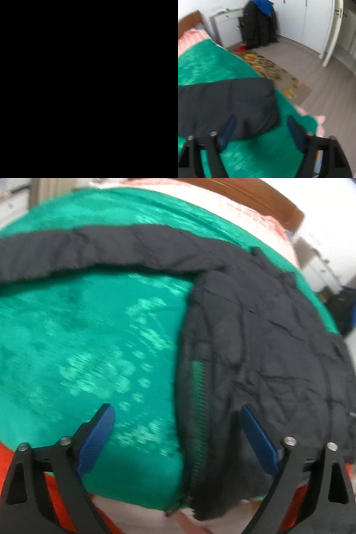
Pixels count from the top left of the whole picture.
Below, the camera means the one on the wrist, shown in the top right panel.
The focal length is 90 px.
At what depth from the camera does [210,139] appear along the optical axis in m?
0.058

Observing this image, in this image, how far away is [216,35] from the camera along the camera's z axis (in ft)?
3.667

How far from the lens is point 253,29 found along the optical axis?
109.8 cm

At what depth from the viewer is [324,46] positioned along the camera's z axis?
109.5 cm

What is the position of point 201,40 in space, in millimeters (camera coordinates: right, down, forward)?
(-803, -626, 723)

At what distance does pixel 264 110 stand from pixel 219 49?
48.7 centimetres

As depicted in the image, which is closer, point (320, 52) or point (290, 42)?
point (320, 52)

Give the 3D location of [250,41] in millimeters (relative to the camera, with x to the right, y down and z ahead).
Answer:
(-263, -803, 1274)

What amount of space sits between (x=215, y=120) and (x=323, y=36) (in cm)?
161.7

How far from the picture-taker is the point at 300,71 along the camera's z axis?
1.064 meters

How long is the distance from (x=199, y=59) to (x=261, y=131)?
47.6 cm

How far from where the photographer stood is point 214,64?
12.19 inches

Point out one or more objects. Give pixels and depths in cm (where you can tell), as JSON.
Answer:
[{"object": "open door", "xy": [334, 32]}, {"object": "patterned rug", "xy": [274, 67], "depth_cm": 109.4}, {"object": "bedspread", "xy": [260, 158], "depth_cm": 13.0}]

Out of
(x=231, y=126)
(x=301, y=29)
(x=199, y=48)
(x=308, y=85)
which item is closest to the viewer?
(x=231, y=126)

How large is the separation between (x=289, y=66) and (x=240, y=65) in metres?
0.905

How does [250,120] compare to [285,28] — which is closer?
[250,120]

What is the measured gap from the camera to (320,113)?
0.728m

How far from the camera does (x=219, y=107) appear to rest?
7.07 inches
